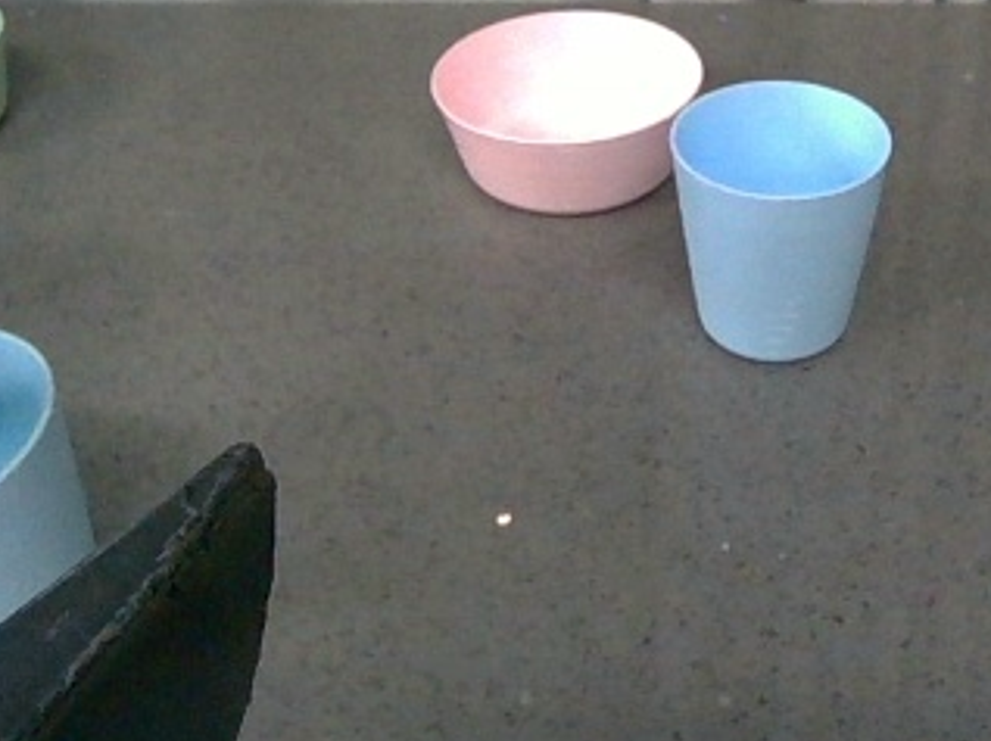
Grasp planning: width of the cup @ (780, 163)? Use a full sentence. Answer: The cup @ (780, 163) measures 6.6 centimetres across.
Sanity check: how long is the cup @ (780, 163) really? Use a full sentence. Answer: The longest visible dimension of the cup @ (780, 163) is 10.5 centimetres.
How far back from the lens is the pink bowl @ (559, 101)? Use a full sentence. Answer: Measured from the camera, the pink bowl @ (559, 101) is 61.0 centimetres away.
